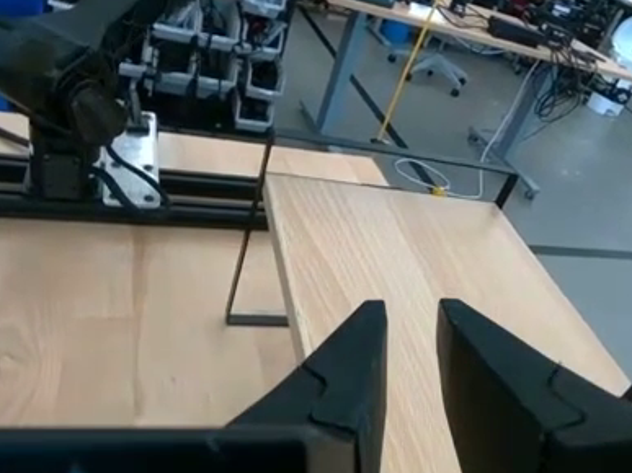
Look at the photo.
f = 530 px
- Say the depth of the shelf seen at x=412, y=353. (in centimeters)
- 26.7 cm from the camera.
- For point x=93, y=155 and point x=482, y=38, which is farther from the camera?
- That's point x=482, y=38.
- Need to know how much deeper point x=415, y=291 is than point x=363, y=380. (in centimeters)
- About 24.0 cm further away.
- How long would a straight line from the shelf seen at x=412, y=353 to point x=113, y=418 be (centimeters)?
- Just about 21.1 cm.
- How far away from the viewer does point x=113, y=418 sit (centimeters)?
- It's about 35.7 cm away.
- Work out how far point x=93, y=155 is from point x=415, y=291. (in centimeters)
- Roughly 31.8 cm in a straight line.
